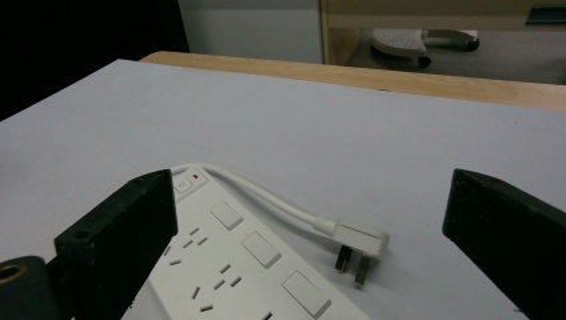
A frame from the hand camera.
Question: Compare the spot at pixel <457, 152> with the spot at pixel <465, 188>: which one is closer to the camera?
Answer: The spot at pixel <465, 188>

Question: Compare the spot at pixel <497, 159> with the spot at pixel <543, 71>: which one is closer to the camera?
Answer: The spot at pixel <497, 159>

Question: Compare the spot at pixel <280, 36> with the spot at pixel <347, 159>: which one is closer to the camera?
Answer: The spot at pixel <347, 159>

